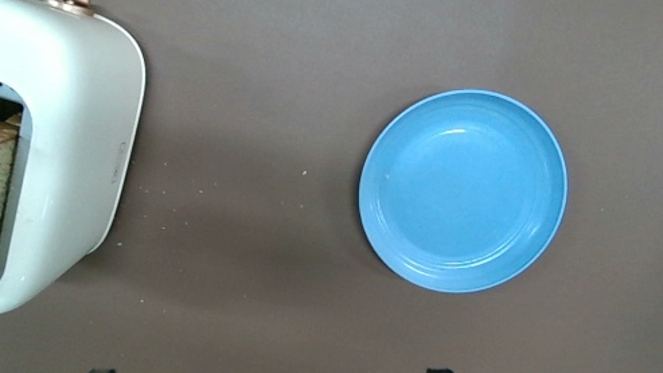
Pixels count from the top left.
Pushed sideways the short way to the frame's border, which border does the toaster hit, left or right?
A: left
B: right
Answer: A
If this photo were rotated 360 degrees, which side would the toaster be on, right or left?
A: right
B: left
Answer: B
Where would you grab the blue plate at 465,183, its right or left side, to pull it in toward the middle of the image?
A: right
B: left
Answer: B
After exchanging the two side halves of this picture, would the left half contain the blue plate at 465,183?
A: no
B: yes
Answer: B
